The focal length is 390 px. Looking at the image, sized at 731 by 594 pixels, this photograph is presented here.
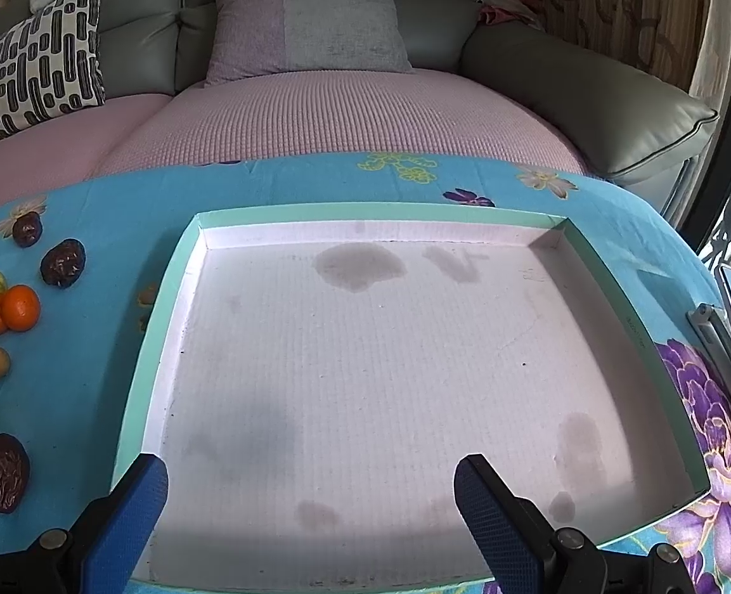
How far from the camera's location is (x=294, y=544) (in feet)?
0.454

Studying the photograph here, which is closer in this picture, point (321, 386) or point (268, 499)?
point (268, 499)

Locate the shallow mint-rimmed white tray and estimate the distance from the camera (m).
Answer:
[158, 348], 0.177 m

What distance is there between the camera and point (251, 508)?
0.484 feet

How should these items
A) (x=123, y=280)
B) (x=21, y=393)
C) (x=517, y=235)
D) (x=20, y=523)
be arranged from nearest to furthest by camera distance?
(x=20, y=523) → (x=21, y=393) → (x=123, y=280) → (x=517, y=235)

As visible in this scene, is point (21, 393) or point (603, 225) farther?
point (603, 225)

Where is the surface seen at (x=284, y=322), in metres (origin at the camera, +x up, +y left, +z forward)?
(-0.015, 0.048, 0.227)

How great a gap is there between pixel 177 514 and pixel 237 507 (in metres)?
0.029

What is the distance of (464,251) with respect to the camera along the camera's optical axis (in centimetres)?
28.8

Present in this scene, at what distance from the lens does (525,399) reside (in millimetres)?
199

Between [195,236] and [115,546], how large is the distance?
0.730 feet

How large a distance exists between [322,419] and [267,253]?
136 millimetres

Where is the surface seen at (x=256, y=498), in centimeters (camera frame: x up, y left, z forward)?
(-8.9, 4.7, 15.1)

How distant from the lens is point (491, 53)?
0.755 meters

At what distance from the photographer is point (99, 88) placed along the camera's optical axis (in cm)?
65.5

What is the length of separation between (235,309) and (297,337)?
4.6cm

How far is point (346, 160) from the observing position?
38.9 centimetres

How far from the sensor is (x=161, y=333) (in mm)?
185
